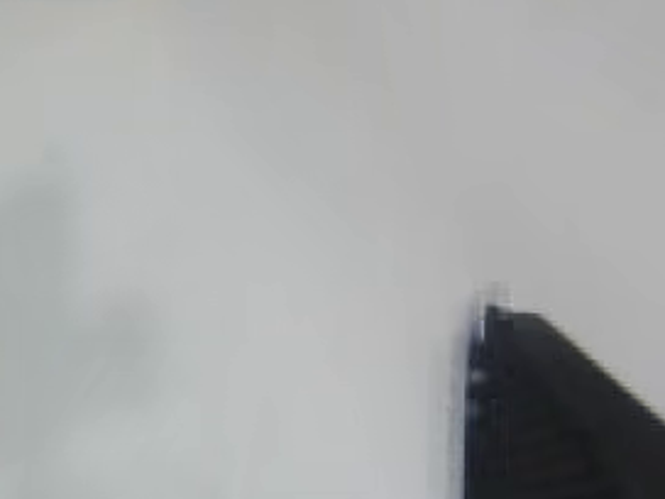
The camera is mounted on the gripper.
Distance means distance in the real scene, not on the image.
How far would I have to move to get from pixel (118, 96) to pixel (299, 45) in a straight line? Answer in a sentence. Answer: It comes to 2.0in.
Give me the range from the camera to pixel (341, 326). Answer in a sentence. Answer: That's 12.1in.
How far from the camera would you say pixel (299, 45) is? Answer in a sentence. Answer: The depth is 12.4in.
